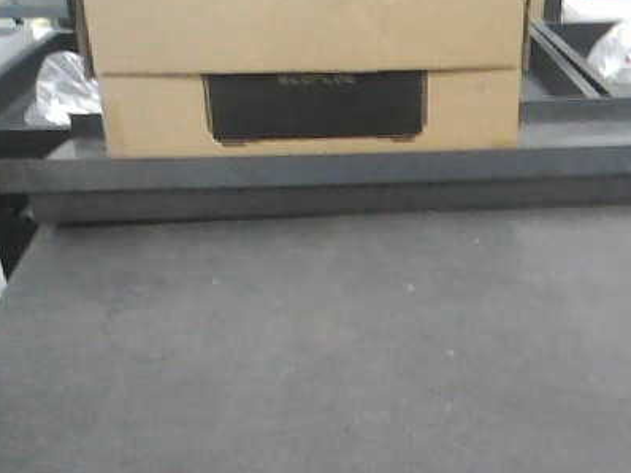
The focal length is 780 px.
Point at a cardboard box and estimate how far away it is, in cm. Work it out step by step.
Pixel: (303, 48)
Edges: (89, 61), (520, 61)
Apparent span = 520 - 89 = 431 px
Actual span ~ 45.1 cm
Depth = focal length * actual span / apparent span = 780 * 45.1 / 431 = 81.6 cm
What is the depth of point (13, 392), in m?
0.640
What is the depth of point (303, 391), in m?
0.638
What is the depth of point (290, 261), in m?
0.815
